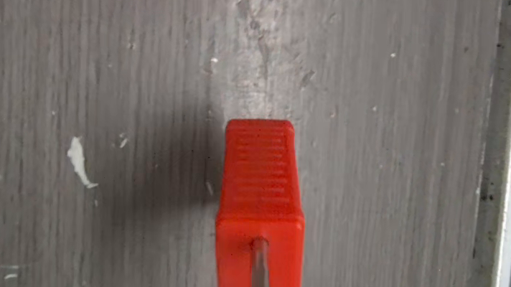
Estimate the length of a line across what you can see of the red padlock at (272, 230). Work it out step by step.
Actual size ≈ 2.0 cm
Edge pixels: (215, 230), (304, 230)
Size in the image = 304 − 215 = 89 px
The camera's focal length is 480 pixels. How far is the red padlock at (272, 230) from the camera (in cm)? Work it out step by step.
Distance from the camera = focal length × actual size / size in the image = 480 × 2.0 / 89 = 10.8 cm
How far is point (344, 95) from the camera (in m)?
0.19
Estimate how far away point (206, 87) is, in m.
0.17
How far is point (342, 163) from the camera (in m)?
0.19
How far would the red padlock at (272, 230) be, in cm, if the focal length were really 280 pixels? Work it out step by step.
Distance from the camera = focal length × actual size / size in the image = 280 × 2.0 / 89 = 6.3 cm
